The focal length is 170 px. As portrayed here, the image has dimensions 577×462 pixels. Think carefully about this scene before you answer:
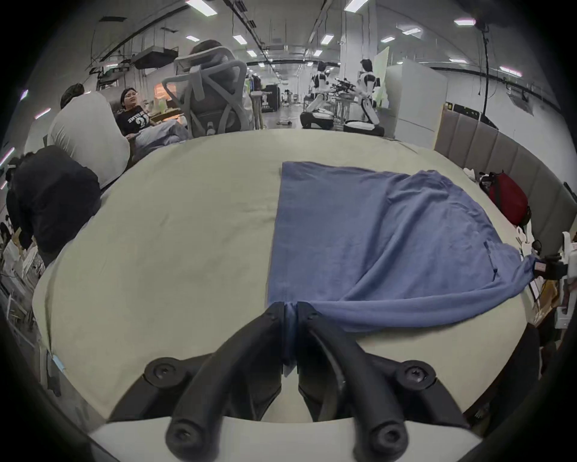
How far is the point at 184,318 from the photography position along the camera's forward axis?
157mm

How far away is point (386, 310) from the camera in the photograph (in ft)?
0.46

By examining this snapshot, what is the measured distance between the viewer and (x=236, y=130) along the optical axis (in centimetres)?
102.5

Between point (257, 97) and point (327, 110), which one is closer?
point (257, 97)

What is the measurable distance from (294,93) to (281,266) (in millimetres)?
6991

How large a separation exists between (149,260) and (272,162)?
0.39m

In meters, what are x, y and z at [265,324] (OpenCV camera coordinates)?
(-0.012, 0.048, 0.080)

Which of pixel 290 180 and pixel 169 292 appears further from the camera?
pixel 290 180

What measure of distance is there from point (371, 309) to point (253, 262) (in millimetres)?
149

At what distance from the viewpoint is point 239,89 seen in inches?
29.69

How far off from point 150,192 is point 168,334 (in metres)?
0.41

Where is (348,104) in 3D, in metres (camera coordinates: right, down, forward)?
(1.237, -2.660, 2.796)

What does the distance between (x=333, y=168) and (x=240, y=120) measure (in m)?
0.93

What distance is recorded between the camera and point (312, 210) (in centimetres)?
29.0

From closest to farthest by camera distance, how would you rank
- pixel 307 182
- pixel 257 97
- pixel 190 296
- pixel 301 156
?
pixel 190 296 < pixel 307 182 < pixel 301 156 < pixel 257 97

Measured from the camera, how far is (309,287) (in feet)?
0.62

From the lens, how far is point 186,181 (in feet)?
1.31

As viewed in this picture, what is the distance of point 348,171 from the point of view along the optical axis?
396 mm

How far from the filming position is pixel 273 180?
375mm

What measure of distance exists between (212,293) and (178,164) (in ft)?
1.88

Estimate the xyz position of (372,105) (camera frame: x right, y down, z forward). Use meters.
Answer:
(1.424, -2.153, 2.184)

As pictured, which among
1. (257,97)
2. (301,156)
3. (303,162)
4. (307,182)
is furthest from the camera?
(257,97)

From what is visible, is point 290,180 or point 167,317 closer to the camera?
point 167,317
